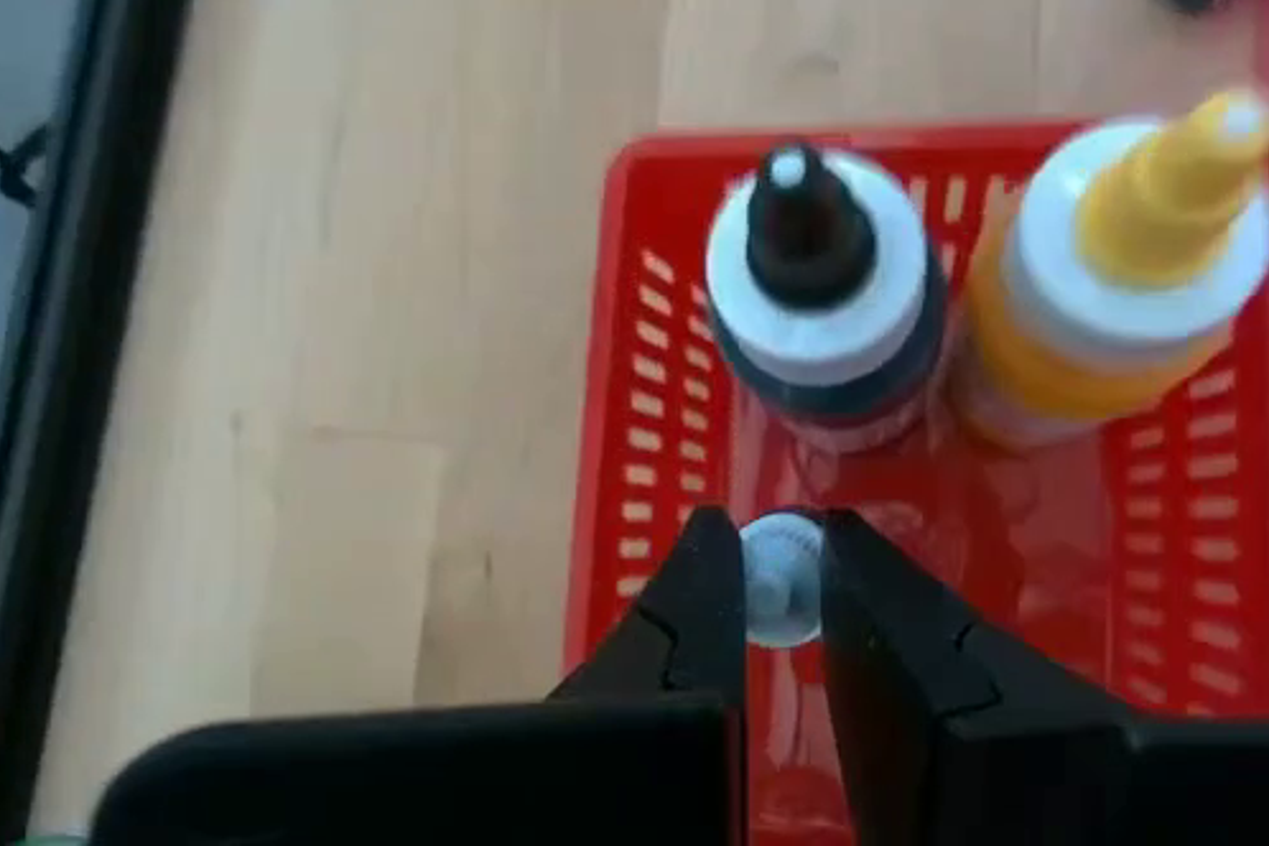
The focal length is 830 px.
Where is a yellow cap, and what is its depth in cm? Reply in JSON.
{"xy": [1165, 200], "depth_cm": 7.7}
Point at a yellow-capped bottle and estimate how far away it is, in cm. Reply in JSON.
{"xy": [1119, 263], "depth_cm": 8.5}
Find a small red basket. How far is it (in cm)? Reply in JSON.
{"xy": [1096, 538], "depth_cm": 17.2}
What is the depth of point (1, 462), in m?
0.223
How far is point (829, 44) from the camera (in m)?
0.205
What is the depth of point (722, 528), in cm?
9.7
